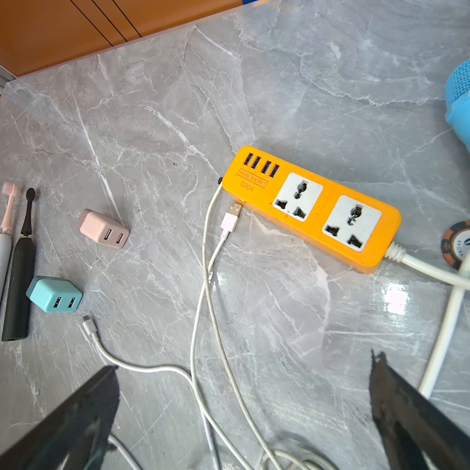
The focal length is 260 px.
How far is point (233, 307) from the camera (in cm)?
26.0
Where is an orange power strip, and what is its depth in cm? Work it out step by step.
Location: (346, 222)
Edges: (232, 162), (389, 245)
Size in the image = sqrt((389 - 232)**2 + (245 - 162)**2) = 178 px
Real size ~ 15.8 cm
Distance from the camera = focal length * real size / size in the image = 260 * 15.8 / 178 = 23.1 cm
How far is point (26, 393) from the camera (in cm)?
33.5
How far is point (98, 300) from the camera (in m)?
0.329
